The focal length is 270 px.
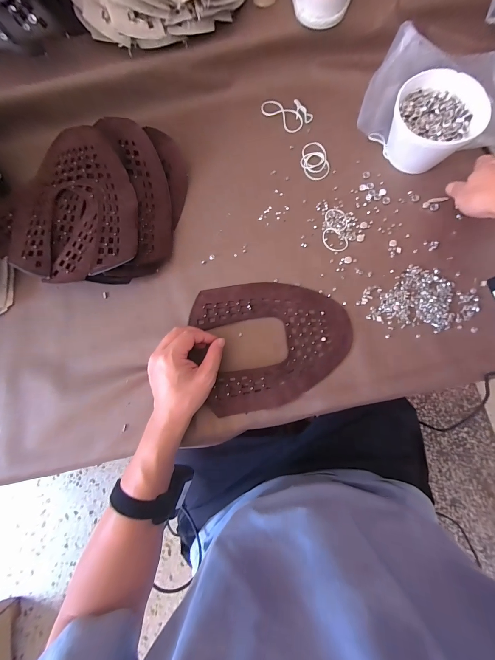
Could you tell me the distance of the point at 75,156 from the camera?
0.43 metres

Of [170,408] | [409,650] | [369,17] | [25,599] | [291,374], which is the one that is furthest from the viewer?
[25,599]

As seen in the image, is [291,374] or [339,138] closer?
[291,374]

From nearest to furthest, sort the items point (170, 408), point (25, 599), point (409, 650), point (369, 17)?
1. point (409, 650)
2. point (170, 408)
3. point (369, 17)
4. point (25, 599)

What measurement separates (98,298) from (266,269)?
10.88 inches

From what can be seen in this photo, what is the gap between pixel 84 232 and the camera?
42.1 cm

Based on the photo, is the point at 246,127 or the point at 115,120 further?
the point at 246,127

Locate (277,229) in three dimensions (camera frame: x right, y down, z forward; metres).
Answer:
(0.050, -0.167, 0.456)

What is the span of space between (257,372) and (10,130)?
555mm

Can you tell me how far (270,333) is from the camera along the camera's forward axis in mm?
421

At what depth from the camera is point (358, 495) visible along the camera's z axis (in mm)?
433

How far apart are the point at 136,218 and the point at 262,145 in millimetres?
253

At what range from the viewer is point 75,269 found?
16.22 inches

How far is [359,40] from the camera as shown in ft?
1.53

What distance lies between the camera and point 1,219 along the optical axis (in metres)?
0.42

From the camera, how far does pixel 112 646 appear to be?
0.27m

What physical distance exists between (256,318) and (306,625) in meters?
0.33

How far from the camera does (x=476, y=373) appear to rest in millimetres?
397

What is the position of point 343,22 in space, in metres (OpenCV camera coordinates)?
(0.160, -0.512, 0.457)

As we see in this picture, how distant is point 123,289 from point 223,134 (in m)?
0.32

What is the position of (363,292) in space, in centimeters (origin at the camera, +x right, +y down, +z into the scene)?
(17.9, -5.8, 42.6)

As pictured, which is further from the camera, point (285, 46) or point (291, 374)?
point (285, 46)

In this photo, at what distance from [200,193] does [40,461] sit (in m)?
0.49
